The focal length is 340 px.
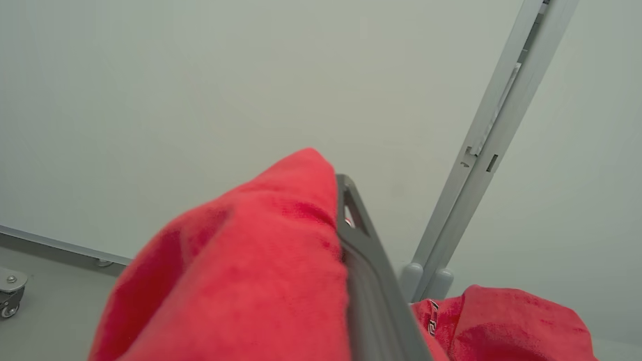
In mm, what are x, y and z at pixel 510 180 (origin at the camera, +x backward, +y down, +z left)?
(-640, 1, -351)

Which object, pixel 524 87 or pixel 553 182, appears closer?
pixel 524 87

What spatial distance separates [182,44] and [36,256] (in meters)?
0.619

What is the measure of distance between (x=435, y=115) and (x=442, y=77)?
65mm

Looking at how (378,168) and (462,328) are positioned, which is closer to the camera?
(462,328)

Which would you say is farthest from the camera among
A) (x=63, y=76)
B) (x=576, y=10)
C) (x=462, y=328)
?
(x=63, y=76)

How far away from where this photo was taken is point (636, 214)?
65.7 centimetres

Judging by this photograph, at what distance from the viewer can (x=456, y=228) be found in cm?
68.7

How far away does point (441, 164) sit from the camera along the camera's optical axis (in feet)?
2.078

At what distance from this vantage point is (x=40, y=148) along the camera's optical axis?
24.86 inches

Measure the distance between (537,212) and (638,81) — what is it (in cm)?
27.8

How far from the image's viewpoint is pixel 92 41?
547 millimetres

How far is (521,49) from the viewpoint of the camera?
55.1cm

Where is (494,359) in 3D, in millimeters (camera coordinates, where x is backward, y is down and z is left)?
(-300, 153, -148)

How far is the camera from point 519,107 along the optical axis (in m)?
0.586

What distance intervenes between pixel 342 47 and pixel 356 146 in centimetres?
17.5

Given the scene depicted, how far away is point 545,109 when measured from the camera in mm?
582
